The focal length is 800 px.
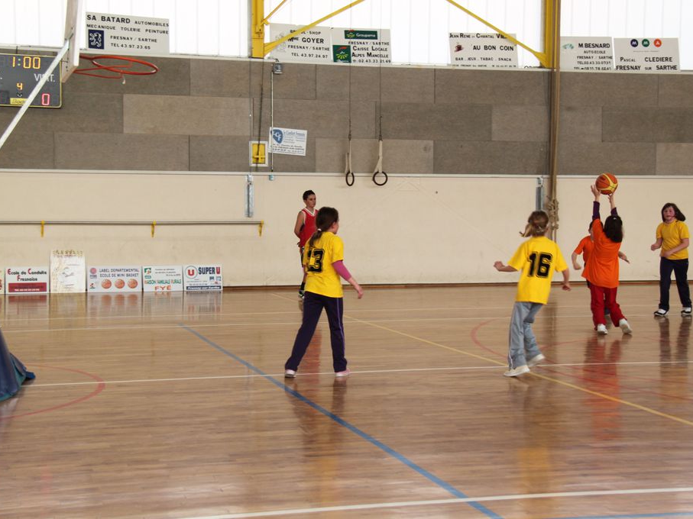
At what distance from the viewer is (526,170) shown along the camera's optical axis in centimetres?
1748

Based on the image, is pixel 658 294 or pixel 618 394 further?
pixel 658 294

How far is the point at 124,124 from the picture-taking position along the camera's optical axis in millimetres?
15669

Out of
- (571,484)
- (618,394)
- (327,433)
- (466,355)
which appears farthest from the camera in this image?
(466,355)

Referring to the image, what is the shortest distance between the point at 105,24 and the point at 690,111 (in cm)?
1244

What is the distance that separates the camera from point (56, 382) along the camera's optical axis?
645 cm

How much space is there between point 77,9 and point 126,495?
455cm

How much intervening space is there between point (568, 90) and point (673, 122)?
2455mm

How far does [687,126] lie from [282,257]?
9329 mm

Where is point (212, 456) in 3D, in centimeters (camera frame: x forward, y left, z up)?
(434, 72, -106)

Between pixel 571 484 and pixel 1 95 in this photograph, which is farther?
pixel 1 95

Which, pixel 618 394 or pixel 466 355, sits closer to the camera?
pixel 618 394

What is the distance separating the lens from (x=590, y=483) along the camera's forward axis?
3.87 meters

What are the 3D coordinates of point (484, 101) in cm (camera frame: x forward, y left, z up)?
(1713, -294, 337)

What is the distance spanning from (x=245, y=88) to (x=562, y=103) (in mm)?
6813

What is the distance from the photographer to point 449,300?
1402cm

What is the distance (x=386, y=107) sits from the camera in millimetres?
16799

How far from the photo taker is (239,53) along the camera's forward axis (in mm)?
16229

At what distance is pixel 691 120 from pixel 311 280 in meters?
13.9

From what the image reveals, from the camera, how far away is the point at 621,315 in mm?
9539

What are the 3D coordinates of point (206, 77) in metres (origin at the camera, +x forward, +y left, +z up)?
(15.96, 2.77, 3.62)

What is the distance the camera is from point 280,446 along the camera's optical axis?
14.9 feet

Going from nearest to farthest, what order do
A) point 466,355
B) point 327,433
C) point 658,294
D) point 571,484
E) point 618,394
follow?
point 571,484, point 327,433, point 618,394, point 466,355, point 658,294
